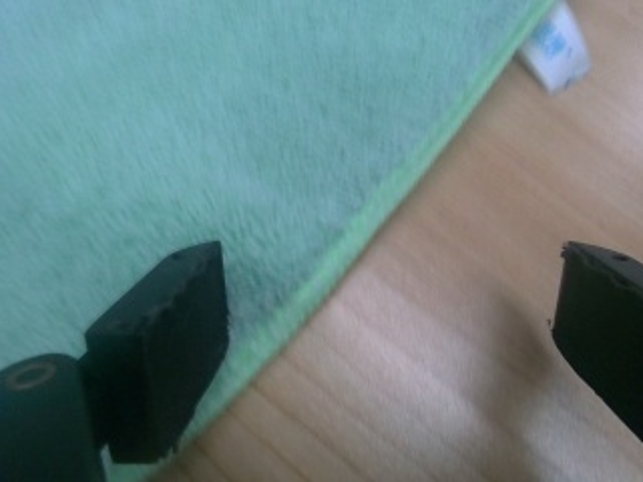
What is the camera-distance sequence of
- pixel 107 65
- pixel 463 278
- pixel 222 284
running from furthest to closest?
pixel 107 65, pixel 463 278, pixel 222 284

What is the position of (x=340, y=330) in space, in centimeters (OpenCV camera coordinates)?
(0.5, 2.2, 10.5)

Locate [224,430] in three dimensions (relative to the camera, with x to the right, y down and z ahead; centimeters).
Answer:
(-2.1, 4.1, 9.6)

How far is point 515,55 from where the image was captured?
0.140 metres

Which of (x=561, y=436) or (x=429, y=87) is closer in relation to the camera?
(x=561, y=436)

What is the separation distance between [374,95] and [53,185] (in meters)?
0.087

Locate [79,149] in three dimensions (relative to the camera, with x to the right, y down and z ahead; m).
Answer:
(-0.062, -0.024, 0.117)

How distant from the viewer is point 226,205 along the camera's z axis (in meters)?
0.105

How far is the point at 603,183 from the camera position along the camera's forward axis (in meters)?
0.123

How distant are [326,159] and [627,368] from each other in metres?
0.078

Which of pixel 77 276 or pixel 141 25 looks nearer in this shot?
pixel 77 276

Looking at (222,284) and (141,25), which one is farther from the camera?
(141,25)

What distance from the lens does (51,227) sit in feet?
0.347

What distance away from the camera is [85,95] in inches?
5.03

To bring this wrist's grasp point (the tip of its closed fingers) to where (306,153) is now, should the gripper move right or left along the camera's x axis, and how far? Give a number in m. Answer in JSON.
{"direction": "left", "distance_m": 0.021}

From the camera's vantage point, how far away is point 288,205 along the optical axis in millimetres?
105

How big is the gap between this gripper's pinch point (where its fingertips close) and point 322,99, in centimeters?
5.1

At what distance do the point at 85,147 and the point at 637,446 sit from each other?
153 millimetres

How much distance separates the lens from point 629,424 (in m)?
0.066

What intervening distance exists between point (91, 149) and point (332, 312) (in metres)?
0.075

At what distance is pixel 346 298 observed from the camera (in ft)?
0.357

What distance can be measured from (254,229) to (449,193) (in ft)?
0.184

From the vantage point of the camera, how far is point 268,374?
0.332 ft

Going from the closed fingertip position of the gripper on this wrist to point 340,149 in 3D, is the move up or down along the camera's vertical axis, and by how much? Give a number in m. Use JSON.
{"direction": "up", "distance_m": 0.030}

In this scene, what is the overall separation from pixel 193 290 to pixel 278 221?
0.104 feet

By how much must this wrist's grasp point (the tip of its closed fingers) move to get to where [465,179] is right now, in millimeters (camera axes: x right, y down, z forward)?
(25, -24, 12)

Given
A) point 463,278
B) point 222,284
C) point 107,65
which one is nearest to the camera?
point 222,284
